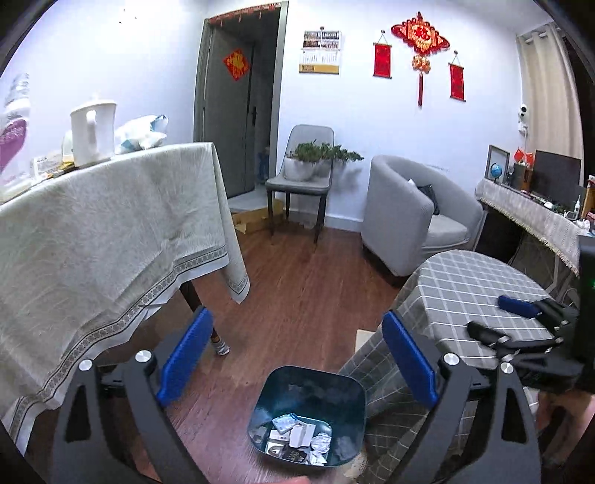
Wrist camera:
which one closer to camera, the spot at pixel (308, 421) or the spot at pixel (169, 374)? Answer in a sentence.

Of the spot at pixel (308, 421) and the spot at pixel (169, 374), the one in front from the camera's view is the spot at pixel (169, 374).

Roughly how far is the spot at pixel (356, 315) from the spot at pixel (169, 374) in the actual scene (meters)? Answer in a sentence.

Measured point to point, the spot at pixel (356, 315) and the spot at pixel (169, 374) are 1.050 m apart.

The spot at pixel (331, 290) and the spot at pixel (319, 73): which is further from the camera? Answer in a sentence.

Of the spot at pixel (331, 290) and the spot at pixel (319, 73), the one with the larger depth is the spot at pixel (319, 73).

